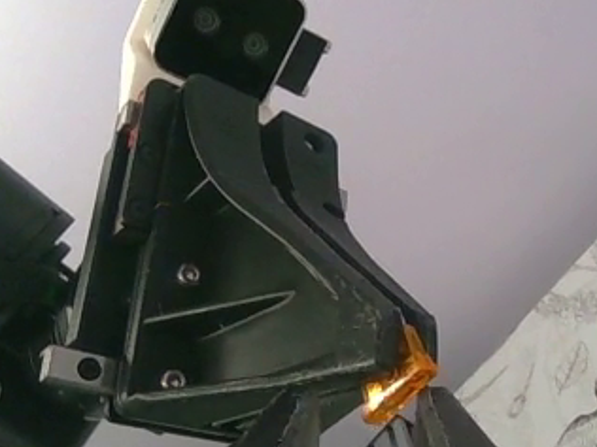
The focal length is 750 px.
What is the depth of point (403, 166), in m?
0.683
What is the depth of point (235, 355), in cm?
17.9
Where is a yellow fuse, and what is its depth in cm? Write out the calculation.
Pixel: (388, 395)
Edges: (371, 423), (422, 348)
Size in pixels = √((422 − 371)² + (423 − 348)²) = 91 px
Actual size ≈ 1.8 cm
Distance from the camera = focal length × actual size / size in pixels = 750 × 1.8 / 91 = 14.8 cm
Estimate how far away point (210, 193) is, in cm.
20.3
